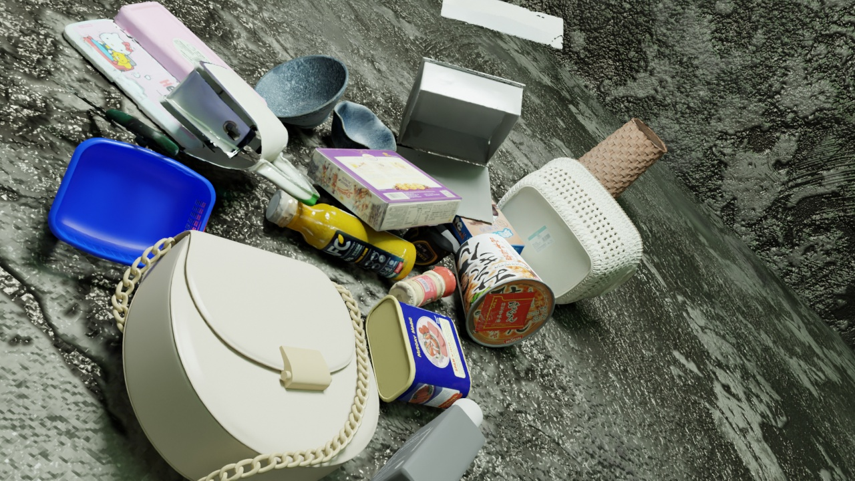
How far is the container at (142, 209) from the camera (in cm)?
52.6
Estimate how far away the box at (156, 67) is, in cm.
73.4
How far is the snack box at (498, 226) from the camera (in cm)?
96.4
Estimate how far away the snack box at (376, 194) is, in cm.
79.3
